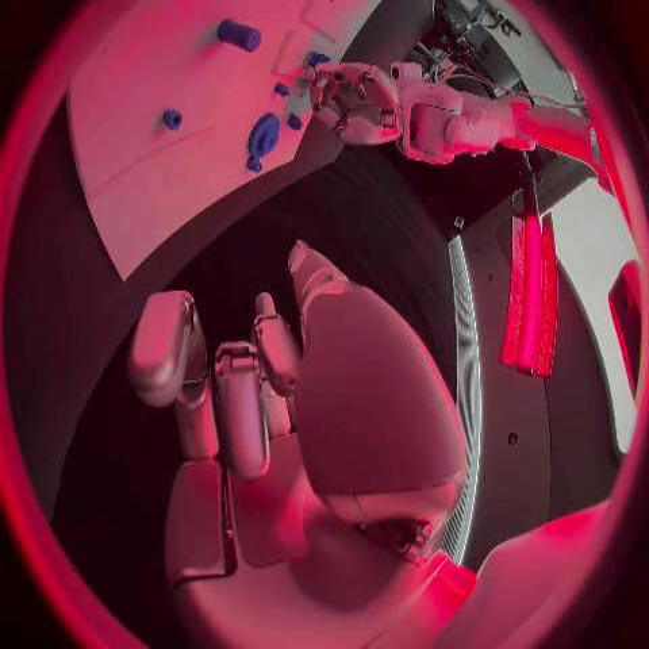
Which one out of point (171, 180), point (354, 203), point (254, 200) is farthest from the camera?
point (354, 203)

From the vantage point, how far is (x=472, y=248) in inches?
72.03

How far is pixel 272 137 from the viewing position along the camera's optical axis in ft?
0.723

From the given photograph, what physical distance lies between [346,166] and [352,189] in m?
0.240

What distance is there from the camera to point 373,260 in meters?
1.091

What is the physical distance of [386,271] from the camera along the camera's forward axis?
1.135m

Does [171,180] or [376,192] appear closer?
[171,180]

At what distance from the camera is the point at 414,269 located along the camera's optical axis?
136.5 cm

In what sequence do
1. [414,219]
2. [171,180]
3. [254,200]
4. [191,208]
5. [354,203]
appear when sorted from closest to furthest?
[171,180]
[191,208]
[254,200]
[354,203]
[414,219]

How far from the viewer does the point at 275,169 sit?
34.9 cm

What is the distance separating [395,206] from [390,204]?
101mm

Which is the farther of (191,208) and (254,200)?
(254,200)

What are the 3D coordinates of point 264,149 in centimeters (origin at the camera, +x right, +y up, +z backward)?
(-8.5, 21.5, -22.5)

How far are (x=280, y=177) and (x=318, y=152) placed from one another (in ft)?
0.588

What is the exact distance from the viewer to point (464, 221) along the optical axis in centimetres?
202.3

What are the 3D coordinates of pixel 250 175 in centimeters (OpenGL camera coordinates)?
(-12.5, 21.7, -27.7)

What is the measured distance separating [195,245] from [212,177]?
0.375 ft

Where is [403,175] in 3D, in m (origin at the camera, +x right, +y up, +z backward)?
(1.153, 1.637, -2.041)

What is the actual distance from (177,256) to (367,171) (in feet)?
5.696

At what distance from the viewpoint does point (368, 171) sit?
146.0 cm

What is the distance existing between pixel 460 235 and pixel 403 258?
1.762 meters

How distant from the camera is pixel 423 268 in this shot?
147.9 cm

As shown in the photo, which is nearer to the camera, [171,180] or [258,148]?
[171,180]
